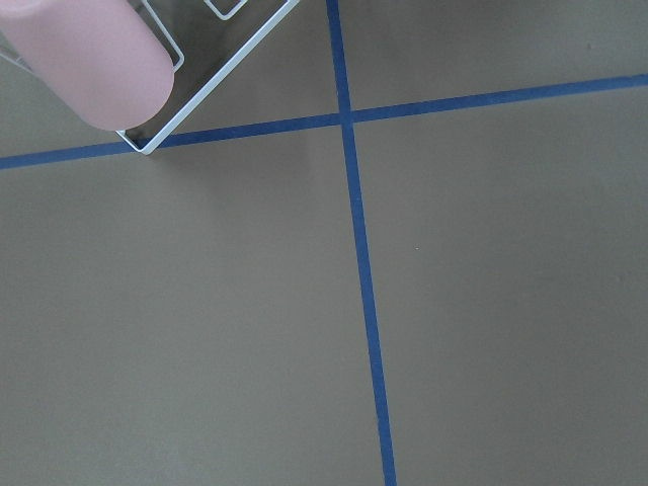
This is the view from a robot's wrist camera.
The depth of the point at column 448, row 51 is 38.7 cm.
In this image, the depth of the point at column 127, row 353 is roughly 39.6 cm.
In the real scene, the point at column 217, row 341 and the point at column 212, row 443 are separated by 8.6 cm, point to point.
